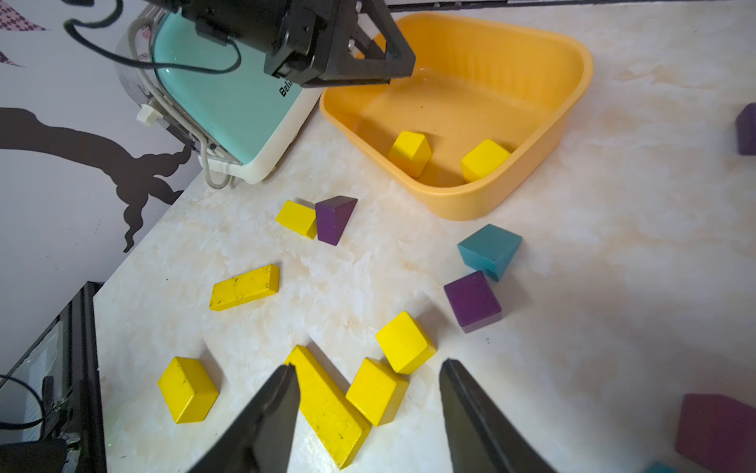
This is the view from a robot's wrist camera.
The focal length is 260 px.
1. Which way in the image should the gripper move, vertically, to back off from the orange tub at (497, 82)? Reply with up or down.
Down.
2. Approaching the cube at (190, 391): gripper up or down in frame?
Down.
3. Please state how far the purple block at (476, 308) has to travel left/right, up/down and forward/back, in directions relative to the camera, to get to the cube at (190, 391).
Left by 24.6 centimetres, then down by 9.6 centimetres, then forward by 7.2 centimetres.
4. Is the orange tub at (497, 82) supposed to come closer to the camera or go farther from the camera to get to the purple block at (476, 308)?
Closer.
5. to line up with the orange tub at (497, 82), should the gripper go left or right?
Right.
